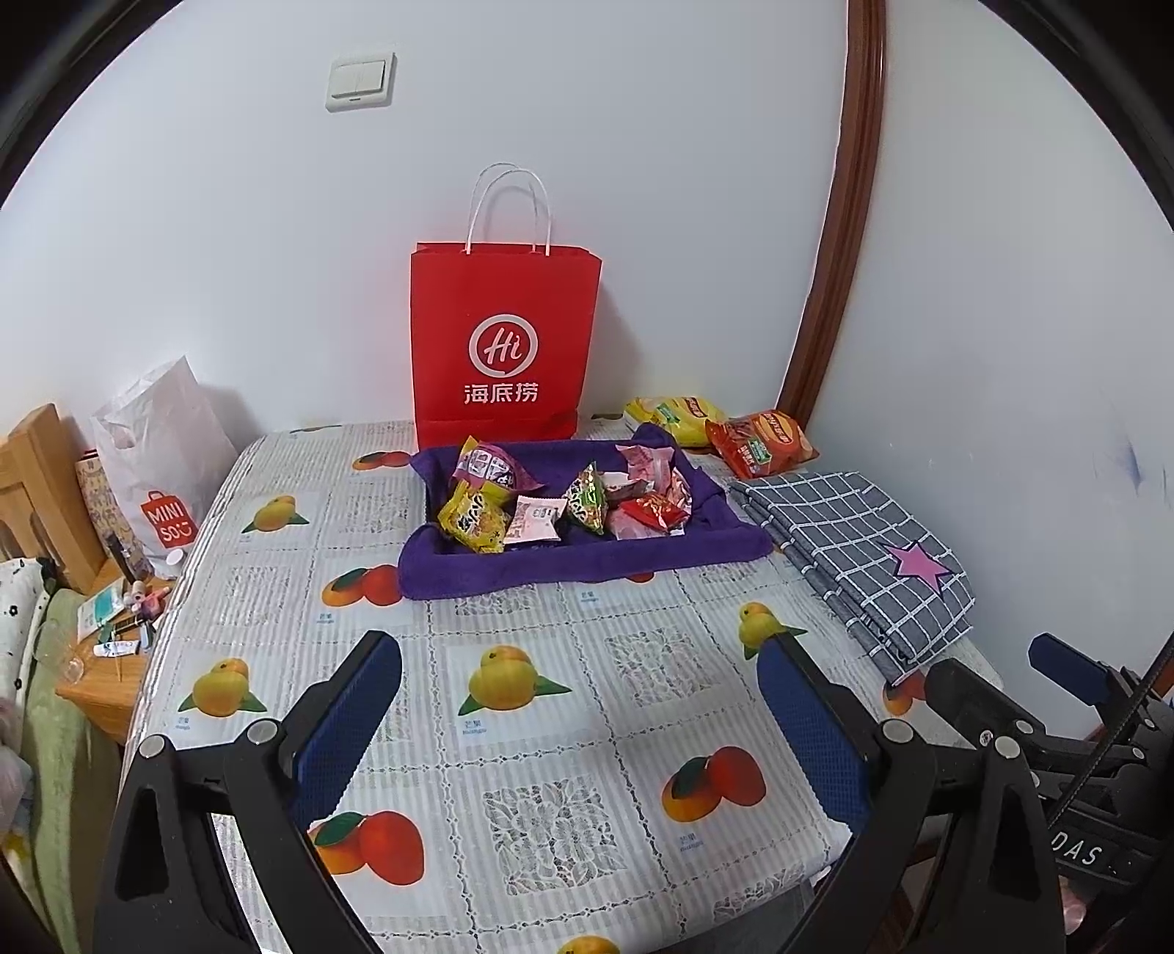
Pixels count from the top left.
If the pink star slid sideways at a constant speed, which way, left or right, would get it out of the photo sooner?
right

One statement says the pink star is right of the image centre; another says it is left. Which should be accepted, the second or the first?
the first

